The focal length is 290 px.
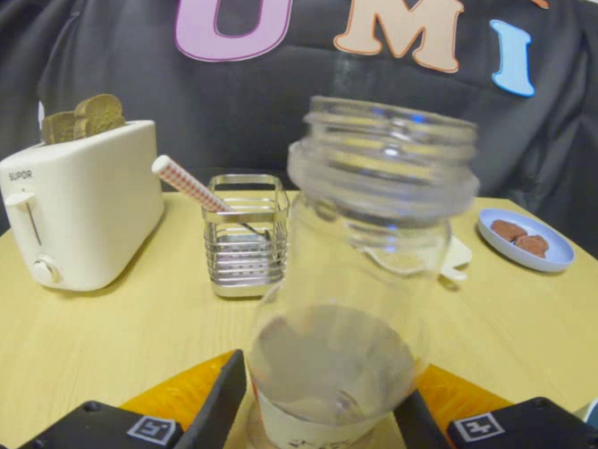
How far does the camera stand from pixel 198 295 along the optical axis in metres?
0.27

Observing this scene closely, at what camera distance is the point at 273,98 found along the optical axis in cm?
59.7

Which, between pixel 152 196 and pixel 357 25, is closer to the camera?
pixel 152 196

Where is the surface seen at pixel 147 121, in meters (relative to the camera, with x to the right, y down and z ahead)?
(-0.207, -0.163, 0.340)

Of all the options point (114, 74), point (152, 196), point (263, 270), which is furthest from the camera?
point (114, 74)

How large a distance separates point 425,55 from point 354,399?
2.602 feet

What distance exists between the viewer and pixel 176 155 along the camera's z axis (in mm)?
631

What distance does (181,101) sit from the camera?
0.57 metres

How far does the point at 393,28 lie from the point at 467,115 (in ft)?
1.08

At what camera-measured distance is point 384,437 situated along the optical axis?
0.13m

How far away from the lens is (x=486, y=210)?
0.48 m

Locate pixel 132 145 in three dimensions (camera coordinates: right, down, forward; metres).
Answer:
(-0.196, -0.109, 0.294)

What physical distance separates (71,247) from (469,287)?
0.43 m

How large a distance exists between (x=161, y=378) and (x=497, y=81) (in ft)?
3.24

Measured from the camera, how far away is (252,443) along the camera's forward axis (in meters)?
0.13

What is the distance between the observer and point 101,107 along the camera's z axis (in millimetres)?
263

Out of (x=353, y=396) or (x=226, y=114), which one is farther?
(x=226, y=114)
